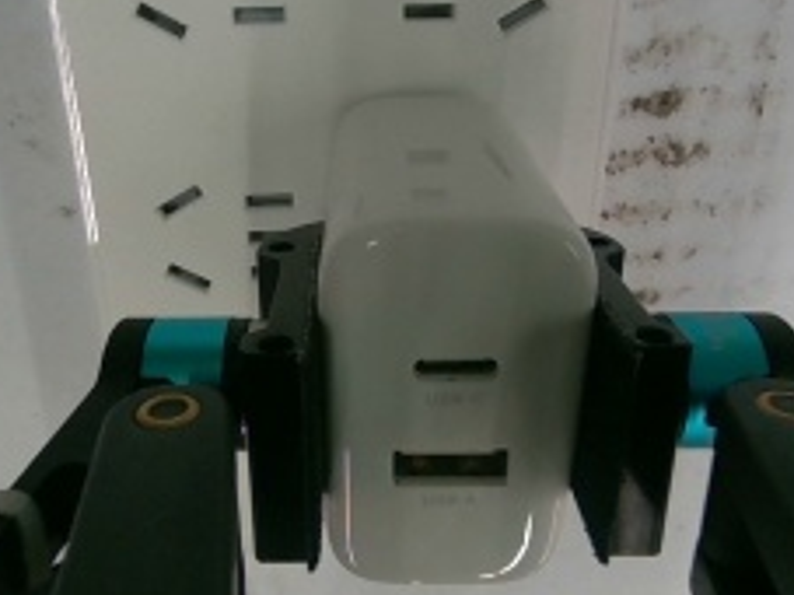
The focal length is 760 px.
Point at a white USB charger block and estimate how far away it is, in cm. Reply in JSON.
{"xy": [456, 348], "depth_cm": 8.0}
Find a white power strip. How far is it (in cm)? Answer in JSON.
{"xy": [348, 33], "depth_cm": 11.3}
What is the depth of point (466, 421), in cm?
8.4
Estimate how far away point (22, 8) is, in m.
0.136
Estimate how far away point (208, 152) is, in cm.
11.9
